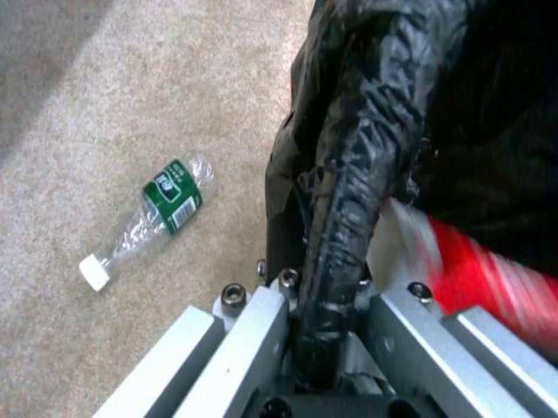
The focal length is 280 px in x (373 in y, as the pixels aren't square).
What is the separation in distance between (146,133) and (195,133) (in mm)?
72

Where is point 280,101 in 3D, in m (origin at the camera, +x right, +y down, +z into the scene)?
(0.007, -0.142, 0.508)

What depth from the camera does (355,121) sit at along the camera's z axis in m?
0.079

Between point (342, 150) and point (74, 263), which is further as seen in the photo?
point (74, 263)

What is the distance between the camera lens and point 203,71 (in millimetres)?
493

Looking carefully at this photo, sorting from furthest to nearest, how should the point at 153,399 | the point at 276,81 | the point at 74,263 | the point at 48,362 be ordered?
the point at 276,81 → the point at 74,263 → the point at 48,362 → the point at 153,399

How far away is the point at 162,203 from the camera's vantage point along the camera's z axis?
347 millimetres

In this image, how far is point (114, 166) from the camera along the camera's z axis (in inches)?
15.96

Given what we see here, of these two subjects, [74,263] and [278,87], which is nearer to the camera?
[74,263]

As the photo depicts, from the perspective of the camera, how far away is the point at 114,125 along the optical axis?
1.396ft

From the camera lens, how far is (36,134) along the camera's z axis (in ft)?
1.299

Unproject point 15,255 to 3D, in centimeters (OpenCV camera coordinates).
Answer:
(-31.2, 4.3, 34.0)

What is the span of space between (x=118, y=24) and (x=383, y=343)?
569mm

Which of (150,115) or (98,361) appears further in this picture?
(150,115)

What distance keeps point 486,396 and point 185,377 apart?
0.229ft

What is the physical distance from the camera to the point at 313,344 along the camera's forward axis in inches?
3.30

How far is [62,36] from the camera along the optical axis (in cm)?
45.6

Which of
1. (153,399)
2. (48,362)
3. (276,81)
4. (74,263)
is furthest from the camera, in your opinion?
(276,81)

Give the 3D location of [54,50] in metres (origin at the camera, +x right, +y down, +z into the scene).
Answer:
(-0.348, -0.186, 0.446)

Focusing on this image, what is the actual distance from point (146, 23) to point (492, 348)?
582 millimetres

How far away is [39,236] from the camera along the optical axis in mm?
353

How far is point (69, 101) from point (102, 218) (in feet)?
0.515
